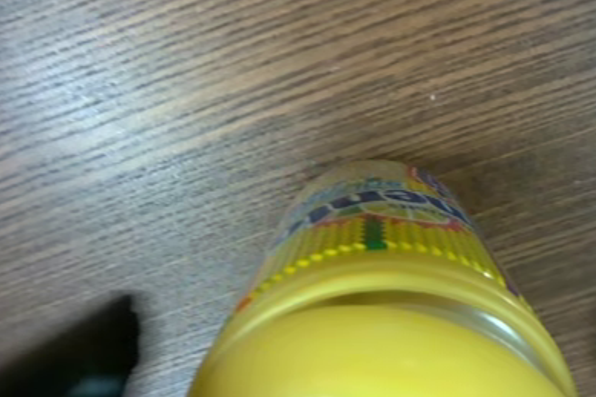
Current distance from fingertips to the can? 4.1 centimeters.
